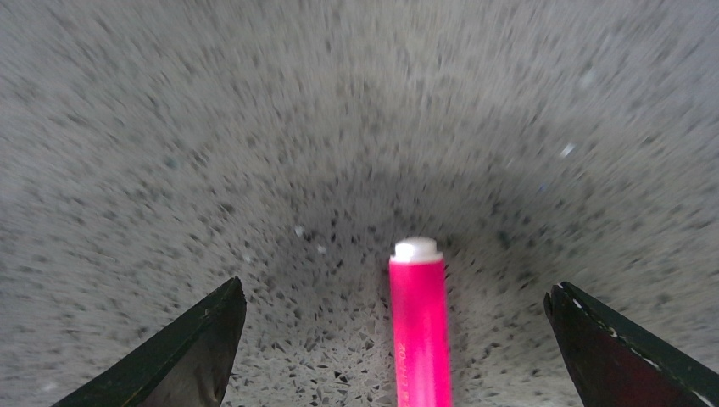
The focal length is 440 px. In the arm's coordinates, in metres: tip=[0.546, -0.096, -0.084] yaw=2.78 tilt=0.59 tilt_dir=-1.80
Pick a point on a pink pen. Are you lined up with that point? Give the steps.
Pink pen: at (420, 331)
Spot straight below the gripper: (392, 279)
Offset right in the image ≈ 0.007 m
Offset up in the image ≈ -0.016 m
Image right, in the arm's axes = (cos(yaw), sin(yaw)) = (cos(2.78), sin(2.78)) = (-0.935, 0.354)
Image up, in the arm's axes = (-sin(yaw), cos(yaw)) = (-0.354, -0.935)
Move = offset right · image right + offset up · image up = 0.007 · (-0.935, 0.354) + (-0.016) · (-0.354, -0.935) = (-0.001, 0.017) m
Target = tip + move = (0.546, -0.096) + (-0.001, 0.017) = (0.545, -0.079) m
Length of the move = √((-0.001)² + 0.017²) = 0.017 m
Lined up (within 0.02 m)? 0.017 < 0.02, so yes
